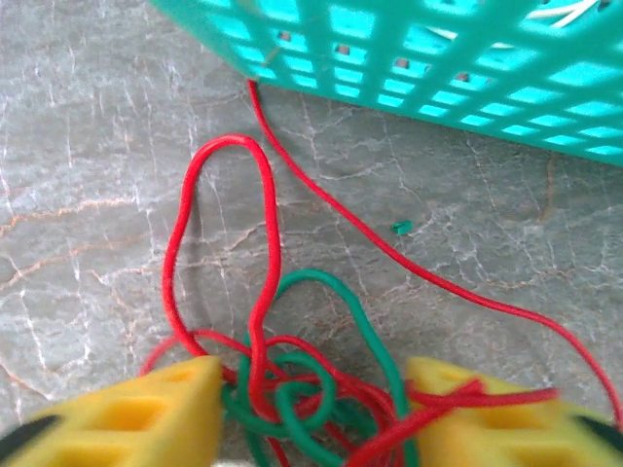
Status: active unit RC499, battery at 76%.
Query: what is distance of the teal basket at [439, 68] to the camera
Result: around 6.2 cm
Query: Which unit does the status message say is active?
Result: The active unit is RC499.
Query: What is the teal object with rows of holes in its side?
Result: A plastic basket
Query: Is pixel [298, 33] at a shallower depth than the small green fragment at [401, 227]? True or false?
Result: true
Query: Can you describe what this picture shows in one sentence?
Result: A gripper with yellow fingers is over a tangle of red and green cords on a grey, veined stone-like surface, with a teal plastic basket at the top.
